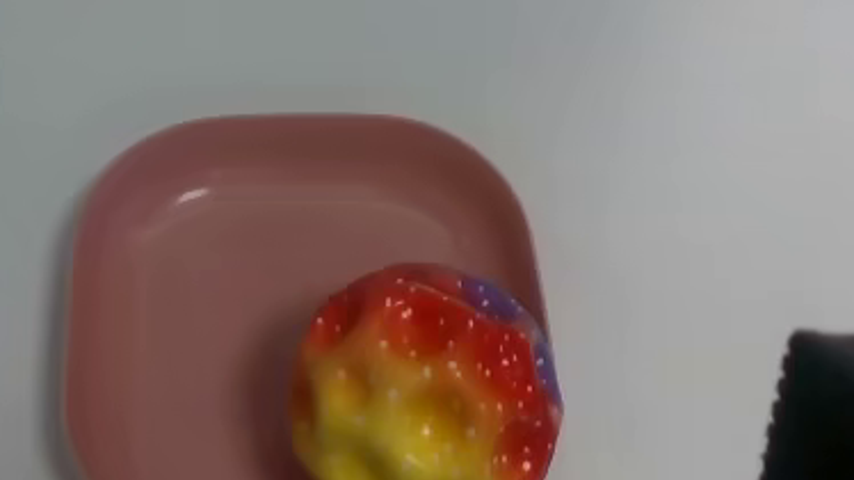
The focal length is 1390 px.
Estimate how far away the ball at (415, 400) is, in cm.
32.8
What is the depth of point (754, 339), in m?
0.40
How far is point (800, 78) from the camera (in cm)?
45.1
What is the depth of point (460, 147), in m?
0.41
